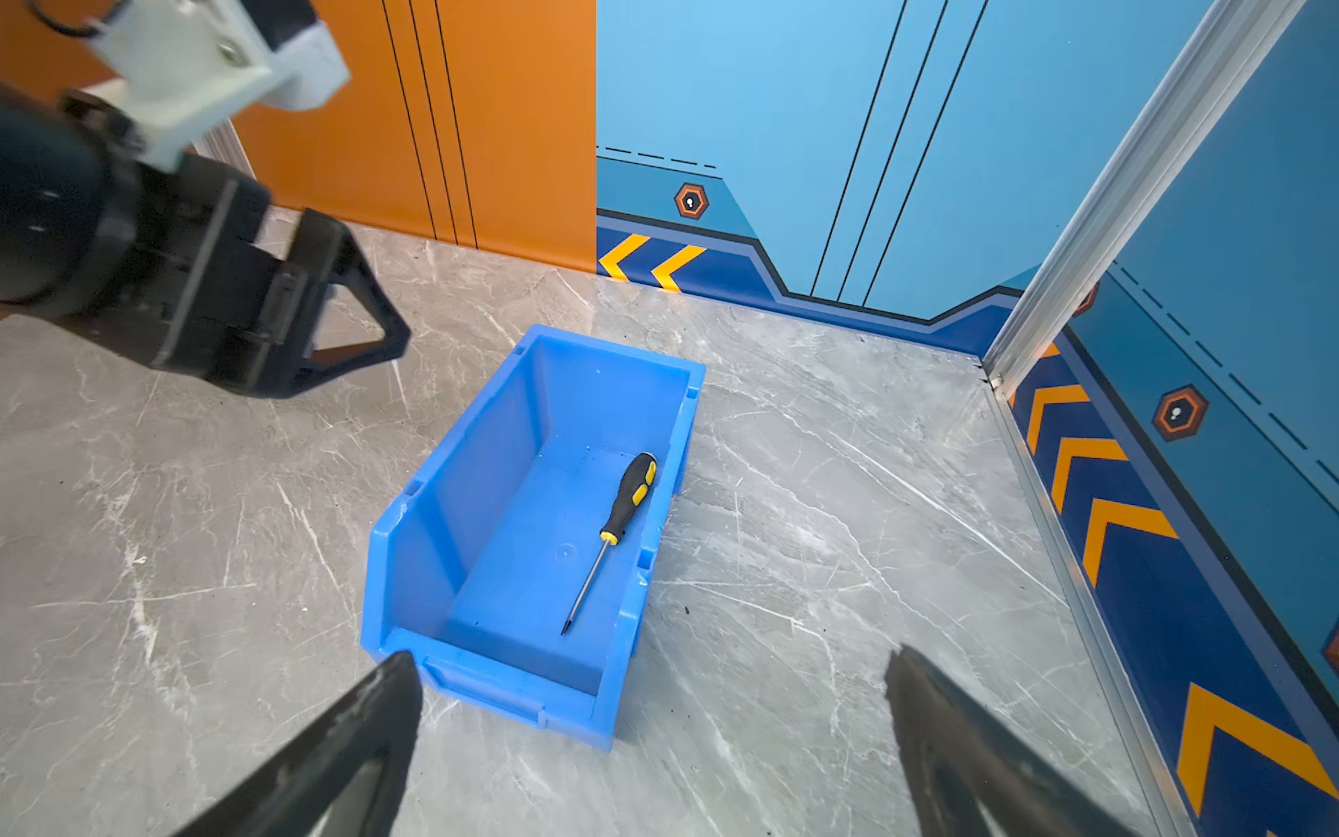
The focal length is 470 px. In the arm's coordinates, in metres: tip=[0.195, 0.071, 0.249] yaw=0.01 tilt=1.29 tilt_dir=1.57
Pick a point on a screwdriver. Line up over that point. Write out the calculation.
Screwdriver: at (625, 500)
Where the gripper would land: below the image
Error right in the image ~ -0.008 m
Error up in the image ~ 0.201 m
Image right, in the arm's axes = (cos(yaw), sin(yaw)) = (cos(0.01), sin(0.01)) = (1.000, 0.010)
Image up, in the arm's axes = (-sin(yaw), cos(yaw)) = (-0.010, 1.000)
Move = error right * image right + error up * image up = -0.008 * (1.000, 0.010) + 0.201 * (-0.010, 1.000) = (-0.010, 0.201) m
Target = tip + move = (0.195, 0.071) + (-0.010, 0.201) = (0.185, 0.272) m
Length of the move = sqrt((-0.010)**2 + 0.201**2) = 0.201 m
Lined up to begin with (within 0.02 m)? 0.201 >= 0.02, so no
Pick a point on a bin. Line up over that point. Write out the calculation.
Bin: at (465, 500)
Where the gripper would land: below the image
Error right in the image ~ -0.118 m
Error up in the image ~ 0.162 m
Image right, in the arm's axes = (cos(yaw), sin(yaw)) = (cos(0.01), sin(0.01)) = (1.000, 0.010)
Image up, in the arm's axes = (-sin(yaw), cos(yaw)) = (-0.010, 1.000)
Move = error right * image right + error up * image up = -0.118 * (1.000, 0.010) + 0.162 * (-0.010, 1.000) = (-0.120, 0.161) m
Target = tip + move = (0.195, 0.071) + (-0.120, 0.161) = (0.075, 0.232) m
Length of the move = sqrt((-0.120)**2 + 0.161**2) = 0.201 m
Lined up to begin with (within 0.02 m)? 0.201 >= 0.02, so no
